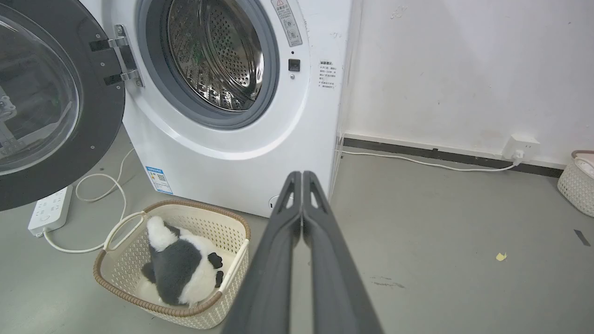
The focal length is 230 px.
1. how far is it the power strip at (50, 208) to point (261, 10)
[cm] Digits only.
94.4
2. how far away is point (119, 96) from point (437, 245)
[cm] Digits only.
93.7
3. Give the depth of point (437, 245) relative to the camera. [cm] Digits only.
67.4
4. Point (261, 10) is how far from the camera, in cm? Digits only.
40.0
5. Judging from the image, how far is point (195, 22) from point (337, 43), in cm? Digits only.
46.0
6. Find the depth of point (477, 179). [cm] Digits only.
89.9
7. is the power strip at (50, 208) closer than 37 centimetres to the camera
no
